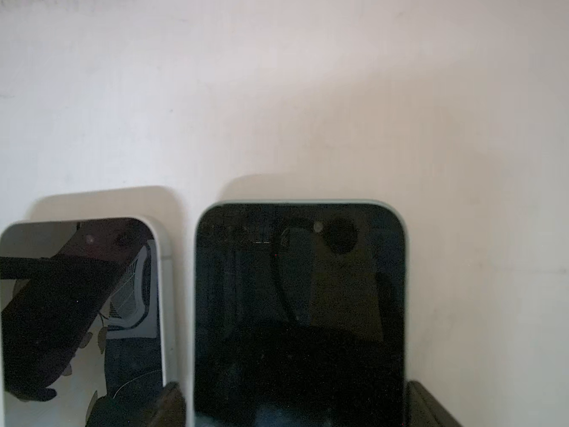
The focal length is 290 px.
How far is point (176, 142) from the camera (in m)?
0.111
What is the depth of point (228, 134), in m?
0.108
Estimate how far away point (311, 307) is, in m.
0.094
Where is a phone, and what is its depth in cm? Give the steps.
Location: (298, 400)
Edge pixels: (194, 349), (404, 350)
Size in the image = √((404 − 194)² + (350 − 349)²) = 210 px
Physical size ≈ 7.0 cm
Depth = focal length × physical size ÷ size in the image = 290 × 7.0 ÷ 210 = 9.7 cm
